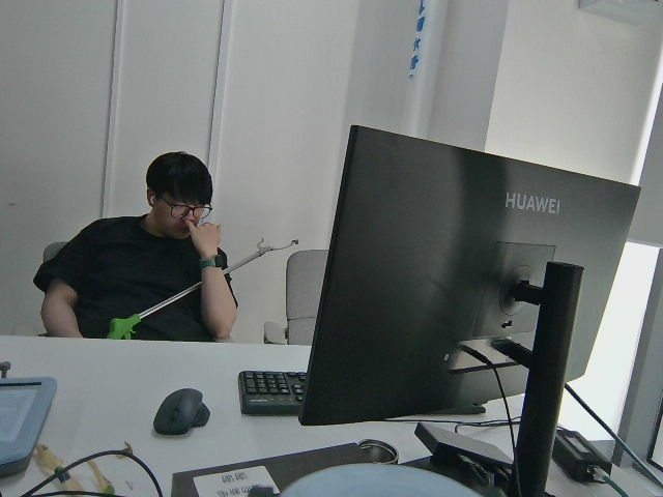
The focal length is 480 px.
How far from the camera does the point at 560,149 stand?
1.849 metres

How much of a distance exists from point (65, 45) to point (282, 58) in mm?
892

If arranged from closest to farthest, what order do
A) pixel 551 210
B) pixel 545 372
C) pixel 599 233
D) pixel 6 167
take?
pixel 545 372 → pixel 551 210 → pixel 599 233 → pixel 6 167

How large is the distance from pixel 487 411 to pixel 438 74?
5.065ft

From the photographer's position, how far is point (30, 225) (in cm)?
202.4

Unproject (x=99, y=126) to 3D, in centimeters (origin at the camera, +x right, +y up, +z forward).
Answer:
(-98.9, 51.1, 203.3)

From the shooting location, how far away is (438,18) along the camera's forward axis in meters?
1.956

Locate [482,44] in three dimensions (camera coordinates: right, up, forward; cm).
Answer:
(56.3, 76.6, 180.4)

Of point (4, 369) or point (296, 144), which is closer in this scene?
point (4, 369)

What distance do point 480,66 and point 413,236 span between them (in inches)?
60.64

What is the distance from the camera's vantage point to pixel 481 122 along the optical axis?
178.1 centimetres

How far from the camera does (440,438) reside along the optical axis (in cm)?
64.6

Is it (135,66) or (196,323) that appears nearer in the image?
(196,323)

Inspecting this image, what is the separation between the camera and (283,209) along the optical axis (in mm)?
2305

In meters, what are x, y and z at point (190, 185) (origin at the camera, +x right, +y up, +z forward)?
(-0.421, 0.181, 1.415)

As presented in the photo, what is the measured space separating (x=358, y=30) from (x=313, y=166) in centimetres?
66.7

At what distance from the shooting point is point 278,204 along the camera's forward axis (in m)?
2.295

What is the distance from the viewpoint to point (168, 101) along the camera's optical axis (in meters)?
2.083

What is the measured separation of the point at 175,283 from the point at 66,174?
97.4 cm

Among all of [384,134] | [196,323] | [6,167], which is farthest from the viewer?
[6,167]

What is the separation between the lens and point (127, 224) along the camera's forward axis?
4.869ft

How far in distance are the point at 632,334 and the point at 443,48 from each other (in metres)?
1.505

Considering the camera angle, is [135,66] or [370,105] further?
[370,105]
